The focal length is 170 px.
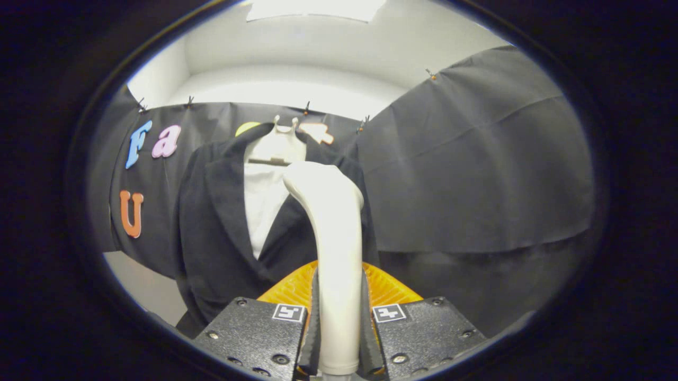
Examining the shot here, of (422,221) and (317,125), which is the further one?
(317,125)

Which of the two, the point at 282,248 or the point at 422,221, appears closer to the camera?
the point at 282,248

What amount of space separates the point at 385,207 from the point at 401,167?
0.680 feet

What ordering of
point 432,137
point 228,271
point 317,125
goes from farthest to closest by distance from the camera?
1. point 317,125
2. point 432,137
3. point 228,271

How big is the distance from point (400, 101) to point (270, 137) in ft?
2.139

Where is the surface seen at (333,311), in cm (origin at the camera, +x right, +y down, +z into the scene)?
(-0.6, 8.5, 8.1)

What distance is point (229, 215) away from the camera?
0.765 feet

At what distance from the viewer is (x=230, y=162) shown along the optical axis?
26.8 cm

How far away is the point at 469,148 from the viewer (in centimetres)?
35.7

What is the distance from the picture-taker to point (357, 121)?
3.734ft

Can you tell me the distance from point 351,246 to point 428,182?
482 mm

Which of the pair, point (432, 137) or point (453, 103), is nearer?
point (453, 103)

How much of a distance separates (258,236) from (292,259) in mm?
75

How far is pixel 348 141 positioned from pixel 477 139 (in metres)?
0.895

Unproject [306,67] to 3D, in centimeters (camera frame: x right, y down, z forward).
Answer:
(-37.0, -144.2, 121.3)

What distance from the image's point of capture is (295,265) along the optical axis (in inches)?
10.33

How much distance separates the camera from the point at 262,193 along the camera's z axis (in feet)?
0.960

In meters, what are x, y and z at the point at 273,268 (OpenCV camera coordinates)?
(-0.120, 0.146, 0.245)

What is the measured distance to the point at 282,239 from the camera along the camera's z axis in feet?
0.866

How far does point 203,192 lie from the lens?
0.231m

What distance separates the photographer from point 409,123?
2.006 feet

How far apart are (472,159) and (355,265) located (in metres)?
0.444

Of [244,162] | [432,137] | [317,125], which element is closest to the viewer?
[244,162]
